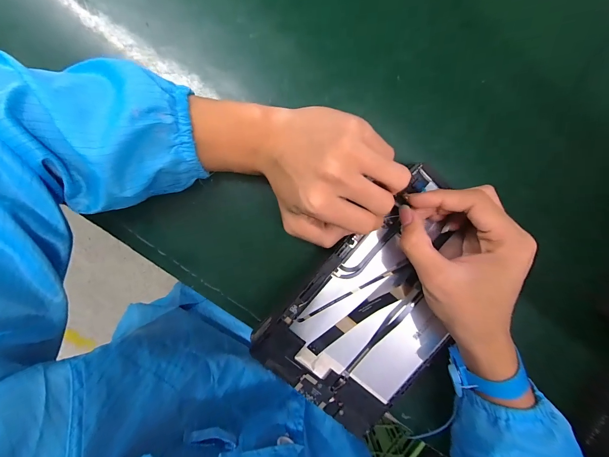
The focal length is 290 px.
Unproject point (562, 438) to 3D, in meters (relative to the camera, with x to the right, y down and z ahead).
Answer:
(0.211, 0.172, 0.235)

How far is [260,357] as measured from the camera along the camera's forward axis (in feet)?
0.906

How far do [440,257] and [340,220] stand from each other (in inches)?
3.46

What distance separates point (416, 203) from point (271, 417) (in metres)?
0.240

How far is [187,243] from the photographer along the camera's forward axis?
0.292m

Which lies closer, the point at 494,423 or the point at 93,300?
the point at 494,423

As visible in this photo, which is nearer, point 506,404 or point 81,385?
point 81,385

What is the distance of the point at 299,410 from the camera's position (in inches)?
12.19

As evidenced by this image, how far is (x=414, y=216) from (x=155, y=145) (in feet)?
0.710

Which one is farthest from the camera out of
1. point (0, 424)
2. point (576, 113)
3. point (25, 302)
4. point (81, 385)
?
point (576, 113)

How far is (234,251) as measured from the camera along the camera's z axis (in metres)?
0.297

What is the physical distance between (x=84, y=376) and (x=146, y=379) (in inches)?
1.67

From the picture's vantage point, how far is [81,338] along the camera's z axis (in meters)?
0.997

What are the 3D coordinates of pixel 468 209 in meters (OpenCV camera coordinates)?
(0.128, -0.014, 0.224)

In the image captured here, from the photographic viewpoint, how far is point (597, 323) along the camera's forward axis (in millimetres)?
333

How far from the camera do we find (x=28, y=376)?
153 mm

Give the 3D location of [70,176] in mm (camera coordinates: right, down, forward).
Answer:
(-190, -42, 234)

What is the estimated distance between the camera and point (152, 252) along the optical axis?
0.289 meters

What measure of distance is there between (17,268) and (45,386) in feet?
0.292

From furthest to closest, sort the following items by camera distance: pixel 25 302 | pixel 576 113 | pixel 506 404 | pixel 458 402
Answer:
pixel 576 113
pixel 458 402
pixel 506 404
pixel 25 302

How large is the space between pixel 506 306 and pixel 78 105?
35.6 cm

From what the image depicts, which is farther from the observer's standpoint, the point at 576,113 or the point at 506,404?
the point at 576,113

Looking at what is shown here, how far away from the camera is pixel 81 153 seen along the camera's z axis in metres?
0.203
